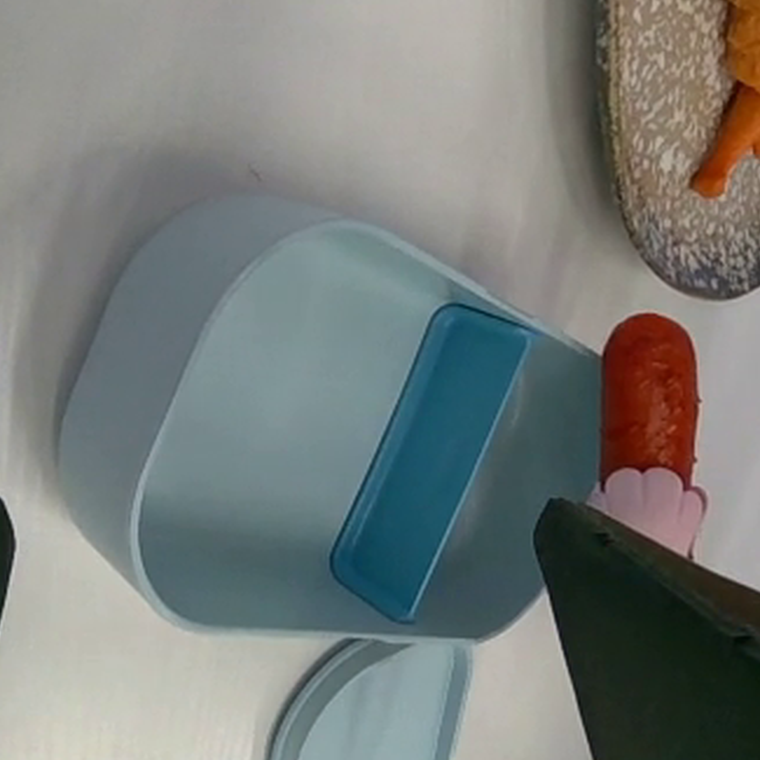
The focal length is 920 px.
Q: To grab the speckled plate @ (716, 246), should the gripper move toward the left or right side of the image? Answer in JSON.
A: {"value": "right"}
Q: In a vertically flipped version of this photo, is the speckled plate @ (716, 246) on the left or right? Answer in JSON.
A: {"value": "right"}
